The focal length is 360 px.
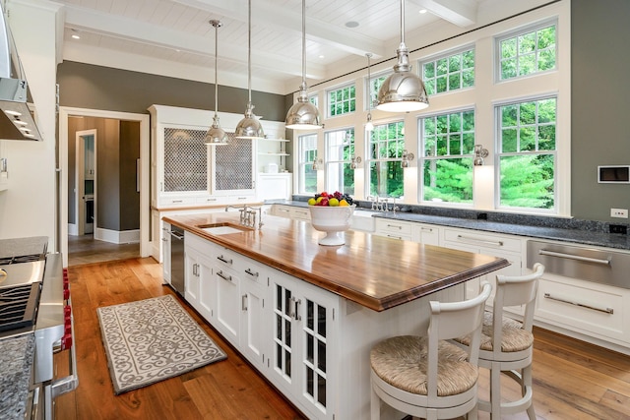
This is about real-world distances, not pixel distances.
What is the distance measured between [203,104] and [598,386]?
636cm

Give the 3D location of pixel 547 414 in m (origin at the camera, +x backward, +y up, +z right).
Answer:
(-2.04, -1.17, 1.33)

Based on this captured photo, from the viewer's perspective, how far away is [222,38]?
16.9 feet

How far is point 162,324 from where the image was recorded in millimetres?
3301

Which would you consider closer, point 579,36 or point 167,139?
point 579,36

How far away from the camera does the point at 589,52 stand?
3.34 m

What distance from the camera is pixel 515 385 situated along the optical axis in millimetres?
2320

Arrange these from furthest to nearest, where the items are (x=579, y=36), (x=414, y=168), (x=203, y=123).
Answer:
(x=203, y=123)
(x=414, y=168)
(x=579, y=36)

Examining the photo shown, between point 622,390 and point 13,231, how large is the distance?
501 cm

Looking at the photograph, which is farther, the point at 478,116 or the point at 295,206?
the point at 295,206

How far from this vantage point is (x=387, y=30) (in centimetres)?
487

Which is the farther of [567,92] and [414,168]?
[414,168]

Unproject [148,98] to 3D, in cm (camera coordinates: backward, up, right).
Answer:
(-589, 184, -275)

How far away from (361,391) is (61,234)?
5.19 m

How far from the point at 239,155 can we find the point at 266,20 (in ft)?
9.20

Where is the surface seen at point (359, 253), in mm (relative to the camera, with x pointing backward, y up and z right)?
(-2291, -278, 287)

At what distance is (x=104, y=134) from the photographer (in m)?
7.61

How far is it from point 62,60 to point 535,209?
6474 mm

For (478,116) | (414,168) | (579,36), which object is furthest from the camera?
(414,168)

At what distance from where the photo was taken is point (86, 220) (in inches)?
335

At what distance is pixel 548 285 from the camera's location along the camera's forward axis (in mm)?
3090

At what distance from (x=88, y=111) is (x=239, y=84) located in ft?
8.48

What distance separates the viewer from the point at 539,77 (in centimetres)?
369
